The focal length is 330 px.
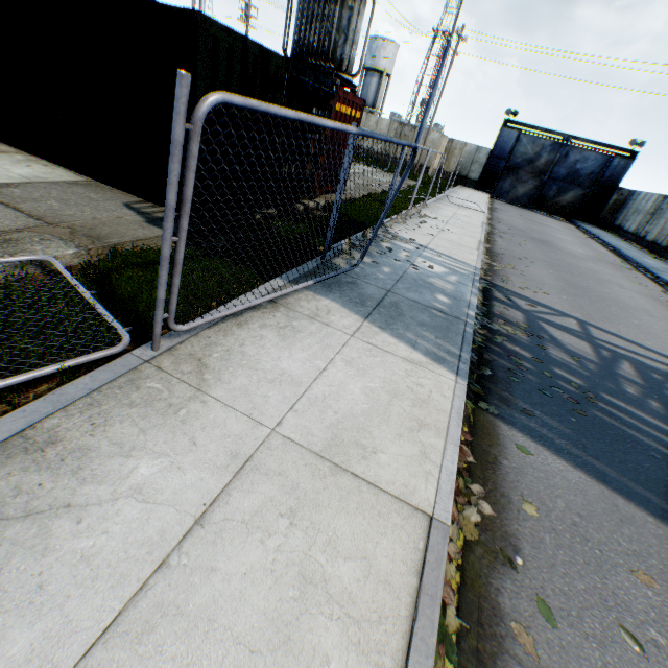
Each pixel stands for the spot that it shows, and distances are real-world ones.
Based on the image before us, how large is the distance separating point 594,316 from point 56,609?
32.9ft

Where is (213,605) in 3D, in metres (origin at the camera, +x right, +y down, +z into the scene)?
(-0.61, 1.37, 1.68)

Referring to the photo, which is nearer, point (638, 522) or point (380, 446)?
point (380, 446)

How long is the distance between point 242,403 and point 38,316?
83.1 inches

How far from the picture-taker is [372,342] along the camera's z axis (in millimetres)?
4168

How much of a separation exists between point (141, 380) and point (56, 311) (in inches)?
58.4

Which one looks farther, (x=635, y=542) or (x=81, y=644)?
(x=635, y=542)

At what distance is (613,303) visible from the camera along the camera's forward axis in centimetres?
948

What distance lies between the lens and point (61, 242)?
14.5 feet

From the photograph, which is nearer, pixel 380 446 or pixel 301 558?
pixel 301 558

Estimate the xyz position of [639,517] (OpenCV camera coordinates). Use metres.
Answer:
(2.84, 1.70, 3.10)

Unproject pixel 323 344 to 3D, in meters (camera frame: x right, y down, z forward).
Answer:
(-0.13, 0.13, 3.87)

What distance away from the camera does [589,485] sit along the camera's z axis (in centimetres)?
329

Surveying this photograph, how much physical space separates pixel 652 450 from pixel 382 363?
3463 mm

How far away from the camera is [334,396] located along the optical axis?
10.5 feet

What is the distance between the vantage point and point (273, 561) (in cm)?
191

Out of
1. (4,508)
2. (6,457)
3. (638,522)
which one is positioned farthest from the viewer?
(638,522)

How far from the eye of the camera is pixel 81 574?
5.46 feet

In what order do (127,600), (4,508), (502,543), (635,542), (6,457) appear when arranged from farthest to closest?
(635,542) → (502,543) → (6,457) → (4,508) → (127,600)

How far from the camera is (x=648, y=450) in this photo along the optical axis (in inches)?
158

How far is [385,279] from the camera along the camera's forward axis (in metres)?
6.16

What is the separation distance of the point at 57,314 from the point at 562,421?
5698 mm

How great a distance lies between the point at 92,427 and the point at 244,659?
1.72m
